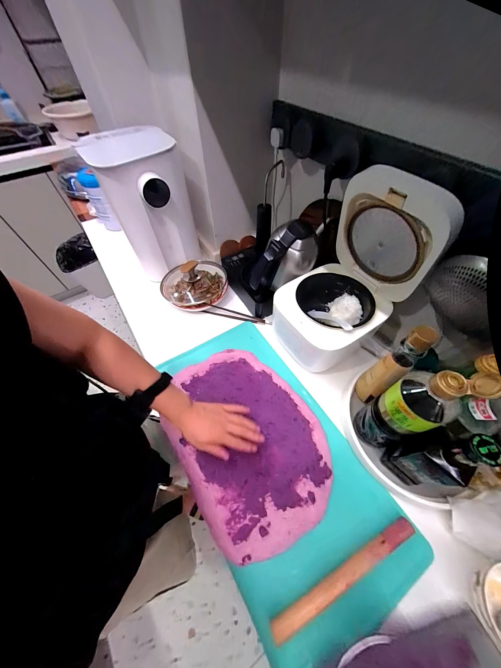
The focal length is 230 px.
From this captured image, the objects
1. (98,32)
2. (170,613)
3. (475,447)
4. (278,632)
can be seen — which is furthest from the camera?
(170,613)

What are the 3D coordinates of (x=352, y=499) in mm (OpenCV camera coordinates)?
(197, 320, 443)

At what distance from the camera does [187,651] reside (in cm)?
85.3

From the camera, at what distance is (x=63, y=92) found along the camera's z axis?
1.442m

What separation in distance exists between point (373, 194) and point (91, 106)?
964 mm

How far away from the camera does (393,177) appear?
0.401 m

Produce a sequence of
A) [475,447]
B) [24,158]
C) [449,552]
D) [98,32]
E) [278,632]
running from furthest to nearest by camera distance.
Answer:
1. [24,158]
2. [98,32]
3. [449,552]
4. [278,632]
5. [475,447]

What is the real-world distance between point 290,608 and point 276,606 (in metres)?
0.026

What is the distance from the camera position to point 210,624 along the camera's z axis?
2.917 ft

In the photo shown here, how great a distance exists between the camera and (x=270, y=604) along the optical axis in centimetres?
37.1

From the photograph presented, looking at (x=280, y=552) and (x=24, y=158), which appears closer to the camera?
(x=280, y=552)

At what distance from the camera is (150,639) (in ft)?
2.870

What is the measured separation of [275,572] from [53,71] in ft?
8.801

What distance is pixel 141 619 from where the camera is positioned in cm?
90.9

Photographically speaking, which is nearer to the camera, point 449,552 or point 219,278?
point 449,552

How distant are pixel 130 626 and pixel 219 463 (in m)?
1.055

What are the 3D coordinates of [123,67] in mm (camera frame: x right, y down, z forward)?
(-337, -705, 605)

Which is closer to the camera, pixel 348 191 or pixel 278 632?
pixel 278 632

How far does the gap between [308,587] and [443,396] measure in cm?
37.2

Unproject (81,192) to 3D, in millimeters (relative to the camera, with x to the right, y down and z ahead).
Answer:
(-770, -645, 1040)

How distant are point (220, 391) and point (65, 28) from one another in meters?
1.036

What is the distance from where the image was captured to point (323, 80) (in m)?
0.708

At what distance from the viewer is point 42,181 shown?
4.574ft
